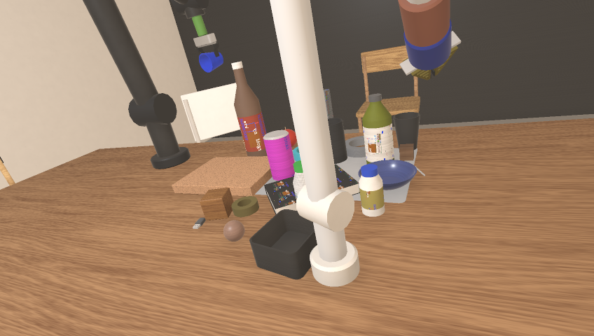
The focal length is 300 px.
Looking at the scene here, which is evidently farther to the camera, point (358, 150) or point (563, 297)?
point (358, 150)

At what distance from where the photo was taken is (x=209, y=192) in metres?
0.676

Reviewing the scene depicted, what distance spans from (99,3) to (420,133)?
3.302ft

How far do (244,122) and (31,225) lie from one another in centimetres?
64.2

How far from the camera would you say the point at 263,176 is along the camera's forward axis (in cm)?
78.0

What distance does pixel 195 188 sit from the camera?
2.625 ft

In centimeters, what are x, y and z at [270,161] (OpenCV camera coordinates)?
(-6.7, -1.7, 76.5)

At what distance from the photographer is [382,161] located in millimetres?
709

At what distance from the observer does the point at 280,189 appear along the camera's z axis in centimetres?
68.7

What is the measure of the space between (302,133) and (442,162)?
49.7cm

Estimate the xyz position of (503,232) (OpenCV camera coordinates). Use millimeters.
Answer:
(319, 99, 465)

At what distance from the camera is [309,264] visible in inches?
18.38

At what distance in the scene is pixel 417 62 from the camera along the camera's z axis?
1.491 feet

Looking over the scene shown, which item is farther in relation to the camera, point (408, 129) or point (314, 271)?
point (408, 129)

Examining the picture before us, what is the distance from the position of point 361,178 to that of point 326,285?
21.0cm

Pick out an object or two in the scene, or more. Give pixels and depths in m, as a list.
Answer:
- bottle (249,114): 0.880 m
- bowl (394,173): 0.692 m
- tray (286,239): 0.544 m

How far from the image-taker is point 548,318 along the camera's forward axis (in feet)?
1.082

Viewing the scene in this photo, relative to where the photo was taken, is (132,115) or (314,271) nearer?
(314,271)
